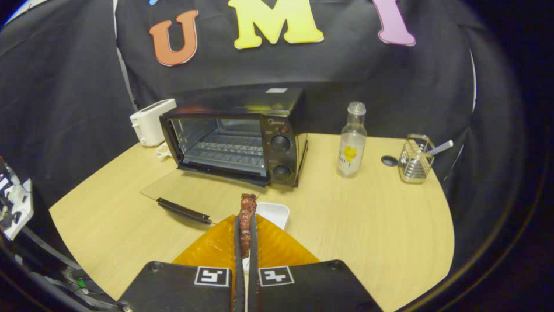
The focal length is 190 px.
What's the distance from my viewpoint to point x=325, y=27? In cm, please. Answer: 52.3 cm.
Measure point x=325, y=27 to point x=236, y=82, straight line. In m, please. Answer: 0.454 m.
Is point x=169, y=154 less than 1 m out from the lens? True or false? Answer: True.
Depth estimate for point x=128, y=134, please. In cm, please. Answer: 87.3 cm.
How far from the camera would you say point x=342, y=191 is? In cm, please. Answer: 42.5 cm.
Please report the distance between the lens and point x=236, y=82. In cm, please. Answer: 72.0 cm.
